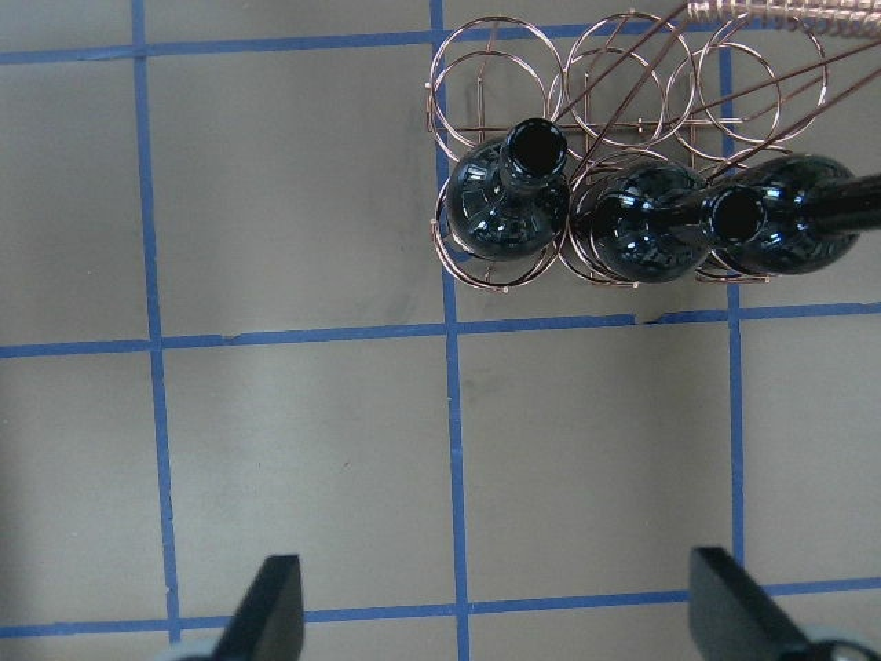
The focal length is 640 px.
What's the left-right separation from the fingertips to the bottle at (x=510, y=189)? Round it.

Roughly 2 cm right for the bottle at (x=510, y=189).

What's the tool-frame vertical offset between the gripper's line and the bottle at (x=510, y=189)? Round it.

11 cm up in the tool frame.

